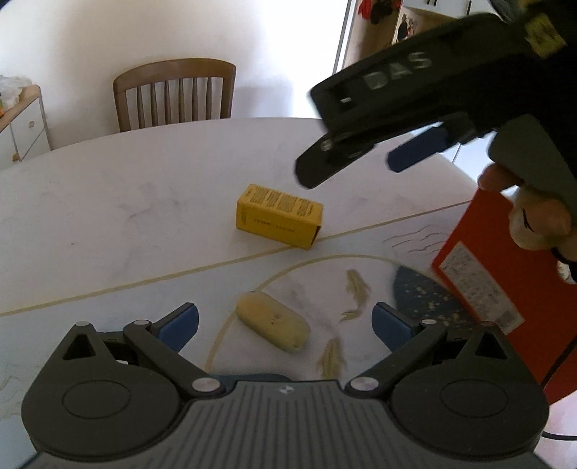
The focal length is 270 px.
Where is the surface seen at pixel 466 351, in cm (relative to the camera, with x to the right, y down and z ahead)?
(5.6, 3.4, 6.5)

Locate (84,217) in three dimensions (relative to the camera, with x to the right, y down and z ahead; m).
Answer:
(-0.204, -0.024, 0.218)

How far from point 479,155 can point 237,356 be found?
6.928ft

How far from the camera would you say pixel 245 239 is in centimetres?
23.2

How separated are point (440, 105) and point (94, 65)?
3.537 ft

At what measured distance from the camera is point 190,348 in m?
0.158

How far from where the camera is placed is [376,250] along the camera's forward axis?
0.246 m

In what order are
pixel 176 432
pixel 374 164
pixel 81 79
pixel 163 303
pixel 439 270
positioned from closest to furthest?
pixel 176 432 → pixel 163 303 → pixel 439 270 → pixel 374 164 → pixel 81 79

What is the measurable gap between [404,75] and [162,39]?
102.4 centimetres

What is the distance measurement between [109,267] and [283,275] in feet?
0.473

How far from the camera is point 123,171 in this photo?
0.277m

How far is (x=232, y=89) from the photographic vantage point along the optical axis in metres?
0.890

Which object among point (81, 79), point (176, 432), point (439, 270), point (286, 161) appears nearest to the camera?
point (176, 432)

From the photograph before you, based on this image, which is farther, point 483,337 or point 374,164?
point 374,164

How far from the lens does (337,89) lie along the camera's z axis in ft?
0.311

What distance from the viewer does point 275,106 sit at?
3.710ft

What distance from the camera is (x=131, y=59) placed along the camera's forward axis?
2.257ft

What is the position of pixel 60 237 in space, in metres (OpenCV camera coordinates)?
(-0.219, -0.003, 0.195)

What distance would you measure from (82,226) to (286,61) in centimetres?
109.9

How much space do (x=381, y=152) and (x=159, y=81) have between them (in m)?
0.798

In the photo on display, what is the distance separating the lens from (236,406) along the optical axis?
0.049 meters

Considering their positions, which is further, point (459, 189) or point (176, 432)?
point (459, 189)

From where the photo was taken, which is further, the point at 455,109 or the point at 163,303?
the point at 163,303
